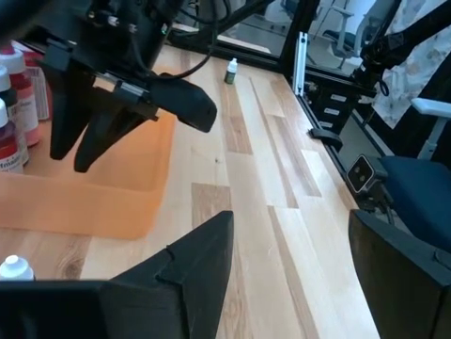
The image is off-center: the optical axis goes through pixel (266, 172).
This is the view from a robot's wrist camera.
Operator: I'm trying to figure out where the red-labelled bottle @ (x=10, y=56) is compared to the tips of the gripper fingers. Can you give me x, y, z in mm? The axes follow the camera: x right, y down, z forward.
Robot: [-232, -119, 152]
